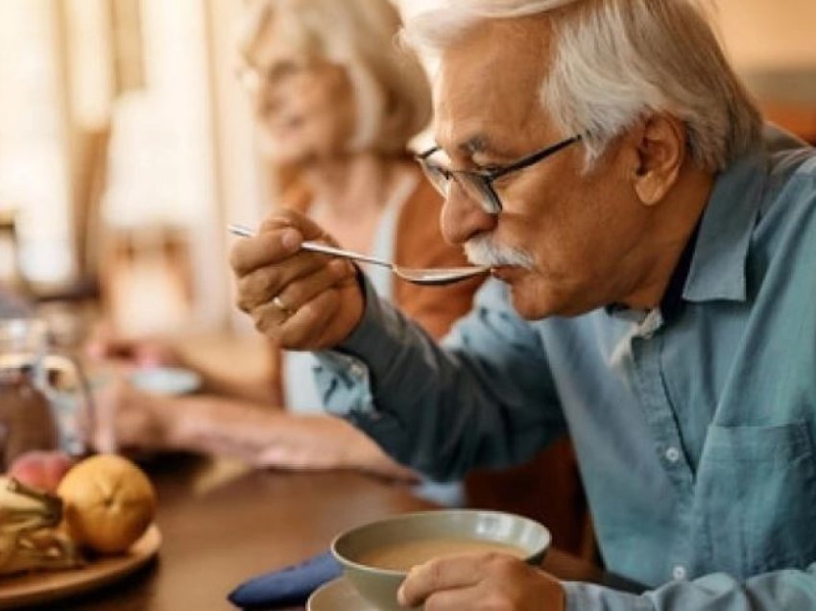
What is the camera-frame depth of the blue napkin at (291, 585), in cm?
156.4
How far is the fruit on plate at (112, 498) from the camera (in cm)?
164.9
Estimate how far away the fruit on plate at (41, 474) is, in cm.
171.6
